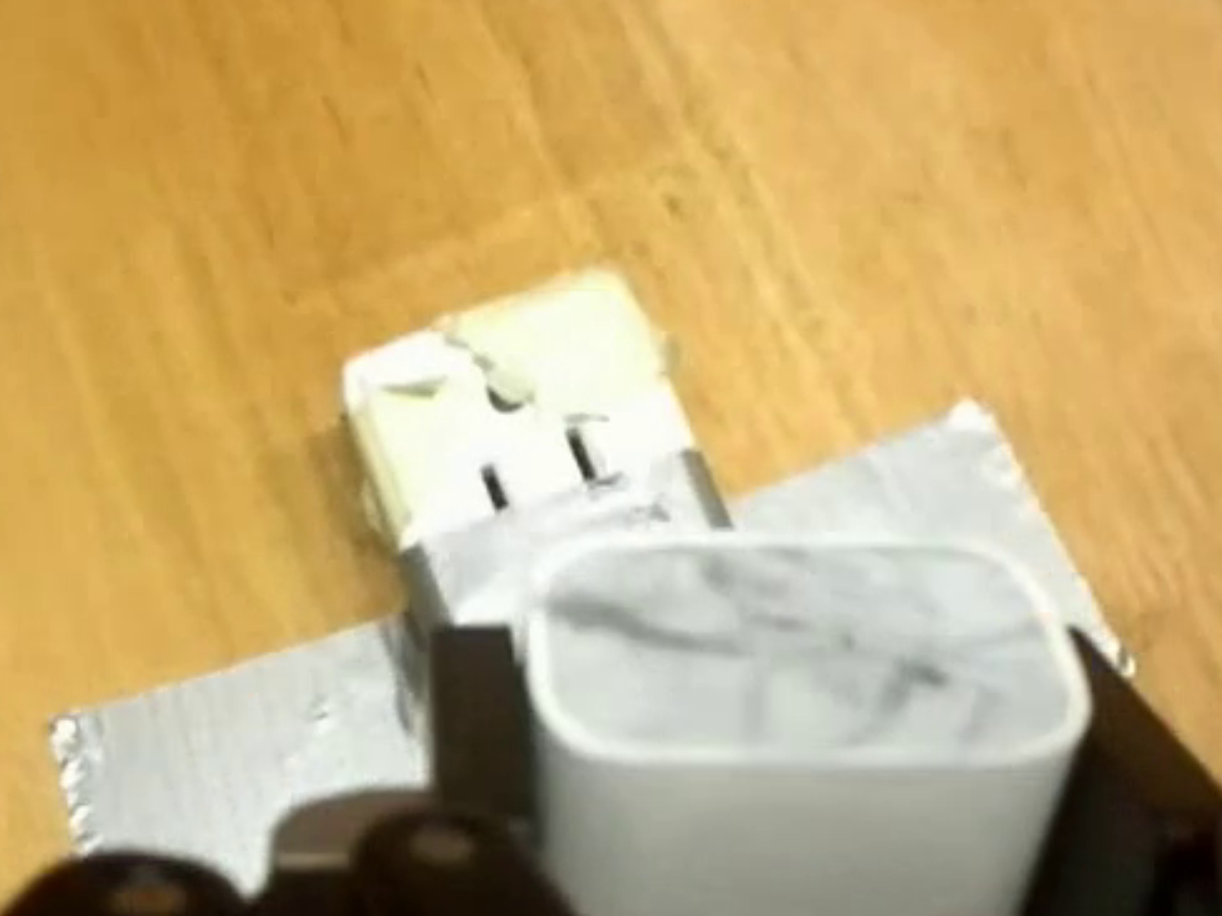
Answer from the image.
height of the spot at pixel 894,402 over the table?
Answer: around 0mm
